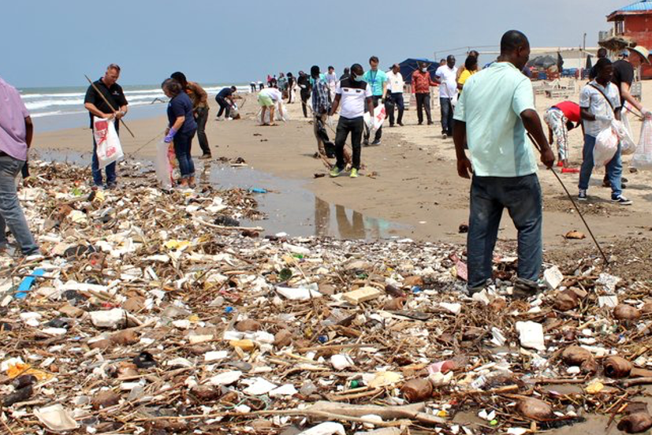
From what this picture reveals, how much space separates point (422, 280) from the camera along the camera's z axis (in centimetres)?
575

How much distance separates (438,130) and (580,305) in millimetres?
14369

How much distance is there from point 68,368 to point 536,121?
10.3 ft

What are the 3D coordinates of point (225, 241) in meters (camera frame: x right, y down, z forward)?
(-0.98, 0.23, 7.63)

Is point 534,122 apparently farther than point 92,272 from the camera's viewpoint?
No

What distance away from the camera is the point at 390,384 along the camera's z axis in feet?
13.0

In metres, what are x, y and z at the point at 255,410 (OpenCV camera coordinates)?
(-0.34, 0.95, 3.87)

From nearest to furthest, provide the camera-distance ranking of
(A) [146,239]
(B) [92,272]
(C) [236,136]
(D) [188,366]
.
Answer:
(D) [188,366], (B) [92,272], (A) [146,239], (C) [236,136]

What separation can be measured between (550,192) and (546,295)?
4670mm

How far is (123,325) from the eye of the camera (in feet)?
16.9

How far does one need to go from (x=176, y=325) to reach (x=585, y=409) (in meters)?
2.65

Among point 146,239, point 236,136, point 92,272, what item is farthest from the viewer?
point 236,136

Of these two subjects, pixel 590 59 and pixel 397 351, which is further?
pixel 590 59

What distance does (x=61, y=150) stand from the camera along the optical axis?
1768cm

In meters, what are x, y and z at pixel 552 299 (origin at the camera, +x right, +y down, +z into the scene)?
(1.48, 0.54, 4.92)

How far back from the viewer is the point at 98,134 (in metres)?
10.1

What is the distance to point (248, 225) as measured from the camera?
28.4ft

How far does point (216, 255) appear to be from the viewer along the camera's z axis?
669 cm

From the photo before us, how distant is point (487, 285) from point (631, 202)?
4.11m

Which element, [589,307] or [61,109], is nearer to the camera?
[589,307]

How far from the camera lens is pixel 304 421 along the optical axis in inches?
147

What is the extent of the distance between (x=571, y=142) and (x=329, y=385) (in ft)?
36.5

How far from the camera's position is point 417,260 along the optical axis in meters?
6.51
